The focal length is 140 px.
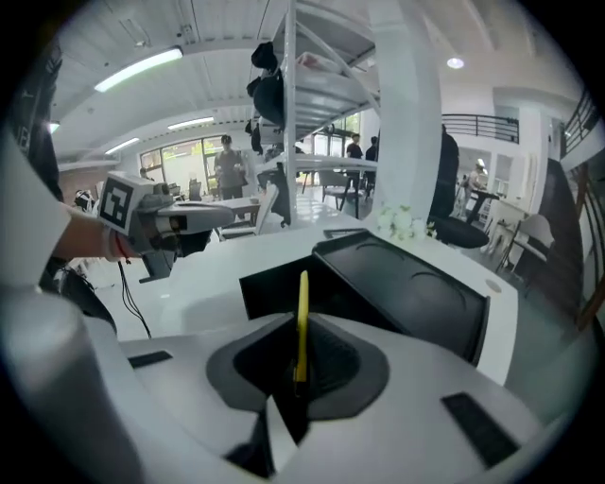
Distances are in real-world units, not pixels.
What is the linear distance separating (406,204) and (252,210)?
126.5cm

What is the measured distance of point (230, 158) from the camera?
2164 millimetres

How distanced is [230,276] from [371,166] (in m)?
0.798

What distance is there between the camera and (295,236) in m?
0.452

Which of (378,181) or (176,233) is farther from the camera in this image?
(378,181)

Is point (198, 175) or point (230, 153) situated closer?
point (230, 153)

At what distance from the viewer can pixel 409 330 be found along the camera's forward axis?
107 mm

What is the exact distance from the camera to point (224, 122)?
3.277 metres

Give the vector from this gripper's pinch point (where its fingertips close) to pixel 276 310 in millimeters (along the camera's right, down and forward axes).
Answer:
(-43, 62, 122)

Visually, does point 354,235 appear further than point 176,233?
Yes

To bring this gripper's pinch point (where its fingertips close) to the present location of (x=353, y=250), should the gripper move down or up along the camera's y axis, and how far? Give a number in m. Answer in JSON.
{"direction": "up", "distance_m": 0.042}

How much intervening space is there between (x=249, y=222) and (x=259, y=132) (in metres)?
1.148

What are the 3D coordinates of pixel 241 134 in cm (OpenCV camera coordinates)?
(-202.9, -345.1, 364.6)

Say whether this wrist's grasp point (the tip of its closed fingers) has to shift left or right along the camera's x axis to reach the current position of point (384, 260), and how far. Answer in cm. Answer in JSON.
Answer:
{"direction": "right", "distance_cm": 13.1}

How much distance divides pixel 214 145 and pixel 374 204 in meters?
5.459

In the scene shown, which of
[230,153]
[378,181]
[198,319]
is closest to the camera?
[198,319]

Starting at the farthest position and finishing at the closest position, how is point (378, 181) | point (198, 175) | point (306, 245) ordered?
point (198, 175)
point (378, 181)
point (306, 245)

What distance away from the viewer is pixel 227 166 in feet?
7.158

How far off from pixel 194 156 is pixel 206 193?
1.355 m

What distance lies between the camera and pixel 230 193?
242.6cm

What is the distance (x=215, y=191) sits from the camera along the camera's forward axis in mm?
3934

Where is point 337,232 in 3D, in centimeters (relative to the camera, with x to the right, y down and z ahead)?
(10.1, -3.7, 45.1)

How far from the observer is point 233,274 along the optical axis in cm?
29.5

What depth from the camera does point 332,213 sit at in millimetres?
1173

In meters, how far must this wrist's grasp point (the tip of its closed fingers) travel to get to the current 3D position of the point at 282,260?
0.241

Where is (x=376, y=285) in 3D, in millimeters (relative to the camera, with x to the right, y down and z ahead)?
(89, 52, 164)

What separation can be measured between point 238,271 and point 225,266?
48 mm
